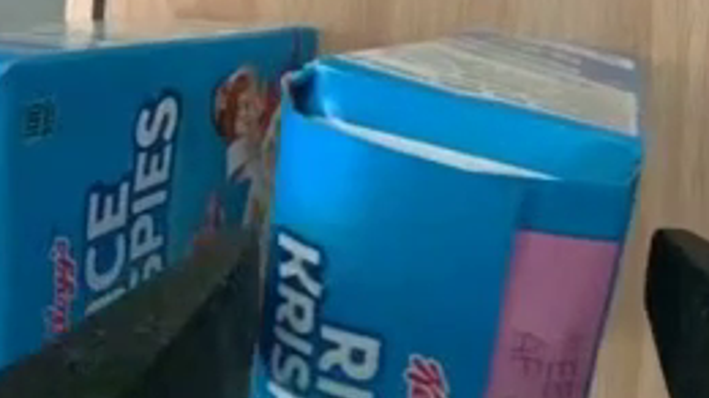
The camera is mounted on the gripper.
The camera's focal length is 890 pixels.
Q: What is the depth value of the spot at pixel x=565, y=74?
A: 0.130 m
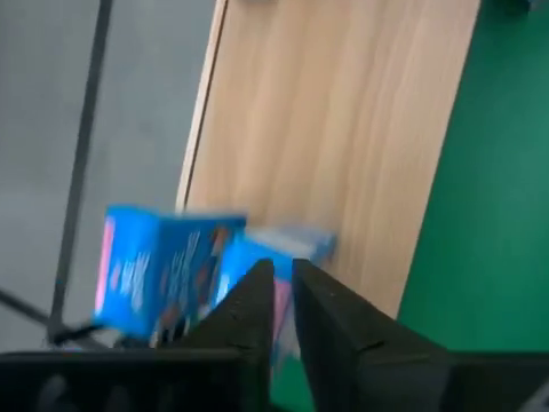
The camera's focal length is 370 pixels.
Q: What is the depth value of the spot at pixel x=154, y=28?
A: 1.368 m
